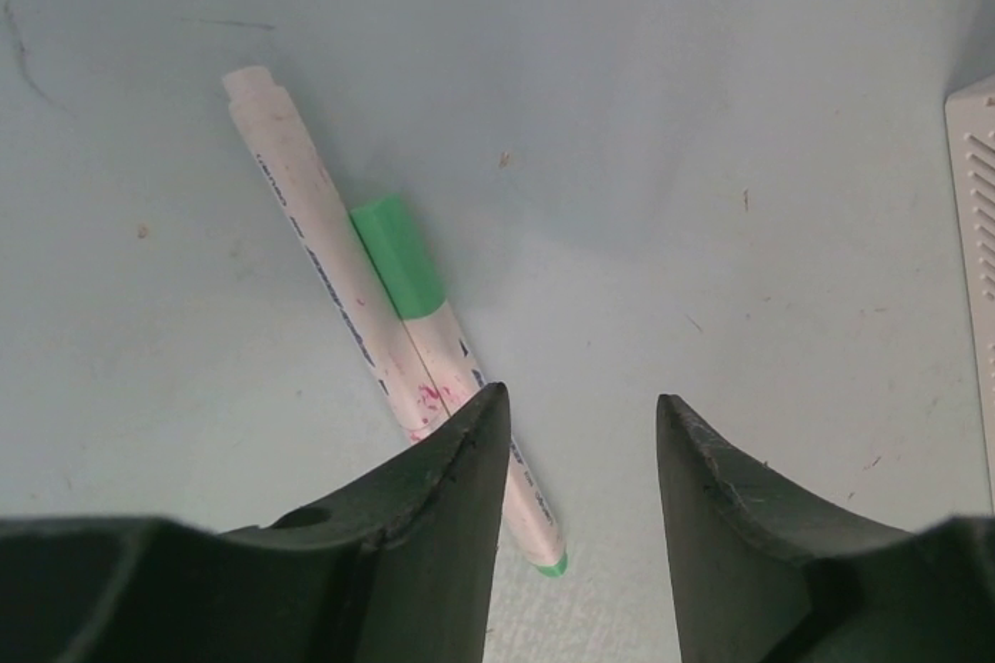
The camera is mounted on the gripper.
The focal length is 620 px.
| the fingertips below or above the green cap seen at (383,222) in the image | below |
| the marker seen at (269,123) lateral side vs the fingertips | left |
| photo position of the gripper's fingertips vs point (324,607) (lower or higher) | higher |
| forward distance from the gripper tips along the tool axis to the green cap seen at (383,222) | 1.3 inches |
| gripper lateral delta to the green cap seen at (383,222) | left: 1.9 inches |
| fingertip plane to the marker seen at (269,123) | 1.5 inches |
